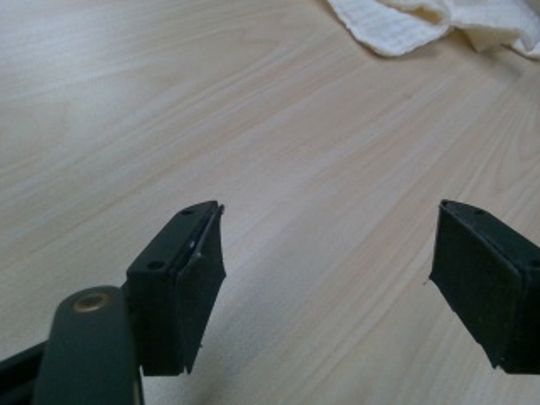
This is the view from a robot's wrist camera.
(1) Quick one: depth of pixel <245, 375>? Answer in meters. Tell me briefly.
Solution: Pixel <245, 375> lies at roughly 0.130 meters from the camera.
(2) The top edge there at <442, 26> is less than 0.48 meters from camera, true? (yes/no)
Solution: Yes.
